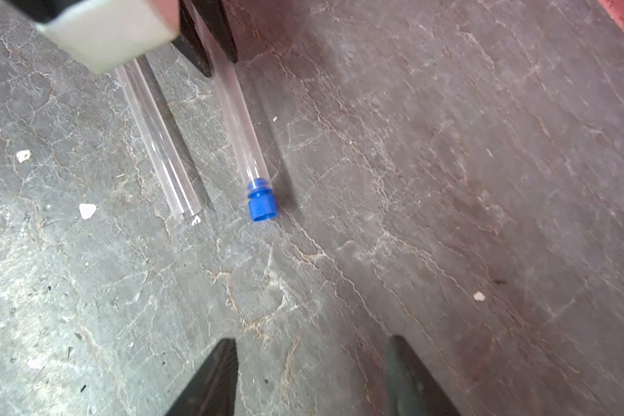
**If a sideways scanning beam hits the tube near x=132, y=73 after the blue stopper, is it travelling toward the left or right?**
Left.

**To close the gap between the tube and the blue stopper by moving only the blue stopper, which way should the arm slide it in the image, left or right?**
Left.

